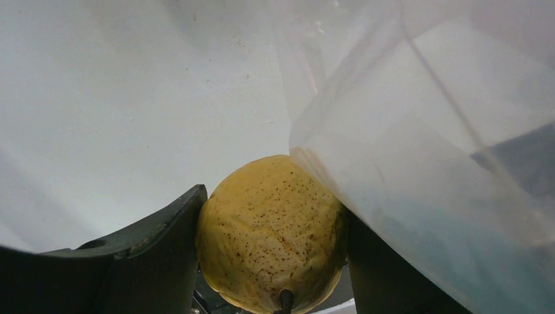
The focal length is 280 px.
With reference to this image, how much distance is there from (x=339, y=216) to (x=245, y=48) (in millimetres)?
179

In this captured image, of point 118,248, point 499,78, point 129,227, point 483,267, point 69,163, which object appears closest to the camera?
point 483,267

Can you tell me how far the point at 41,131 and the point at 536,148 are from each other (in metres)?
0.464

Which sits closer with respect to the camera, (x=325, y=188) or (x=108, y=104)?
(x=325, y=188)

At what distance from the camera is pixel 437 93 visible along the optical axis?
0.252m

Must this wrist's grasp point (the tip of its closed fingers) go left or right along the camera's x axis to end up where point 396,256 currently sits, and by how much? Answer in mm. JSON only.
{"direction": "right", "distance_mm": 34}

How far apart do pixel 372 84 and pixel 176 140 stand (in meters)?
0.190

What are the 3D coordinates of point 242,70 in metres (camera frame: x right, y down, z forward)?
(-0.032, -0.076, 0.246)

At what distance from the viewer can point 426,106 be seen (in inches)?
10.12

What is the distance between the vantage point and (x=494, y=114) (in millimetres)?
255

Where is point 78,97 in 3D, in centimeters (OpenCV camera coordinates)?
(-18.3, -5.5, 25.4)

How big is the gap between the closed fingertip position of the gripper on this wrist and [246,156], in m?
0.135

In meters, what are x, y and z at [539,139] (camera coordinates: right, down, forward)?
(0.238, -0.017, 0.255)

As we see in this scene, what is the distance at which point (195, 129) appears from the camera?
267 mm

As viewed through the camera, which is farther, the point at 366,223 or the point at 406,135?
the point at 406,135

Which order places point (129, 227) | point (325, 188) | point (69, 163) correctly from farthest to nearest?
point (69, 163)
point (325, 188)
point (129, 227)

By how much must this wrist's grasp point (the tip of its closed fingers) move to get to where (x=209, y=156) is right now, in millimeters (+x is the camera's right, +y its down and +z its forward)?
(-67, -20, 129)

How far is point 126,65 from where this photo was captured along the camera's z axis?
0.244 m

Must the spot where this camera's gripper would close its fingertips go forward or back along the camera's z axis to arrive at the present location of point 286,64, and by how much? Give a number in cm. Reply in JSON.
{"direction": "forward", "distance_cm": 9.5}

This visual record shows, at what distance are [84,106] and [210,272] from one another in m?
0.232

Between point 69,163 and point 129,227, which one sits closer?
point 129,227

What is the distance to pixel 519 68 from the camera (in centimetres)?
24.5

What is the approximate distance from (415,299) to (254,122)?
0.216m

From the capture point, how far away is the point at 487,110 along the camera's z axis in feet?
0.836

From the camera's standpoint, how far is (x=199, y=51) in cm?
24.0

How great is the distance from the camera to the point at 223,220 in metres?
0.107

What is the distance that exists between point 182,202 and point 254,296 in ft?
0.152
